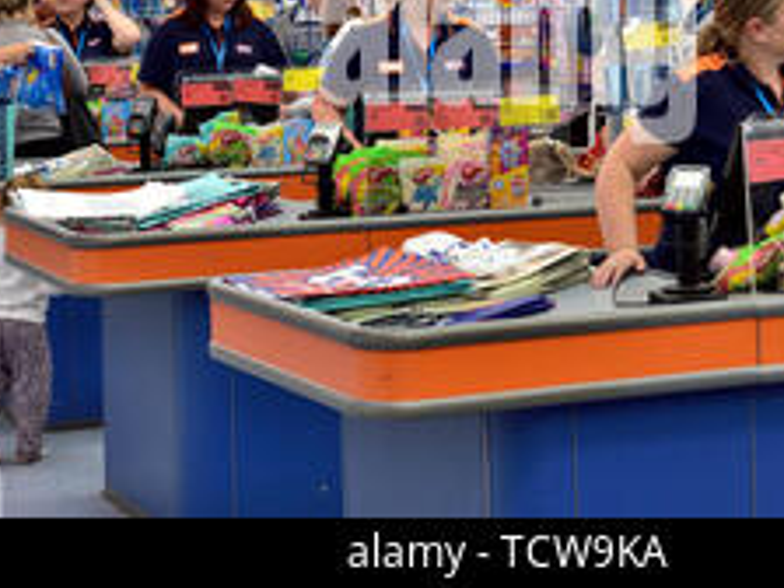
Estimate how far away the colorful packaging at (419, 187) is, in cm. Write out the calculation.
Edge pixels: (422, 156), (422, 212)
True size ~ 15.1 cm
Size in pixels = 212 - 156 = 56 px
Focal length ~ 1970 px
Distance from the camera = focal length * true size / size in pixels = 1970 * 15.1 / 56 = 531.2 cm
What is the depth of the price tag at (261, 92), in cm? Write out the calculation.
Edge pixels: (233, 89), (283, 92)
True size ~ 19.4 cm
Size in pixels = sqrt((283 - 233)**2 + (92 - 89)**2) = 50 px
Distance from the camera = focal length * true size / size in pixels = 1970 * 19.4 / 50 = 764.4 cm
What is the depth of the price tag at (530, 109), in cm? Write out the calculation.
Edge pixels: (498, 111), (562, 112)
True size ~ 19.3 cm
Size in pixels = sqrt((562 - 498)**2 + (112 - 111)**2) = 64 px
Distance from the camera = focal length * true size / size in pixels = 1970 * 19.3 / 64 = 594.1 cm
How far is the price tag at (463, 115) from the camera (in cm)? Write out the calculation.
Edge pixels: (428, 115), (498, 114)
True size ~ 20.1 cm
Size in pixels = sqrt((498 - 428)**2 + (115 - 114)**2) = 70 px
Distance from the camera = focal length * true size / size in pixels = 1970 * 20.1 / 70 = 565.7 cm
